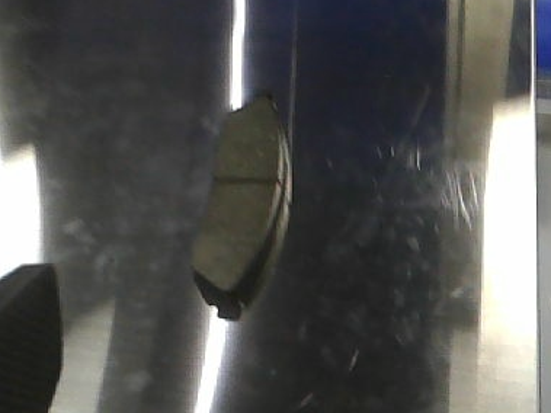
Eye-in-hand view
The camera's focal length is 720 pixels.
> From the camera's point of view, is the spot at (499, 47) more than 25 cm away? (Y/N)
Y.
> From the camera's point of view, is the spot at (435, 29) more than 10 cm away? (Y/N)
Y.
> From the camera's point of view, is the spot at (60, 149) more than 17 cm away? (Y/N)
Y.
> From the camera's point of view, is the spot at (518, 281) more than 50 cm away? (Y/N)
N.
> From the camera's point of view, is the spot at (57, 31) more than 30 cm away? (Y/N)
Y.
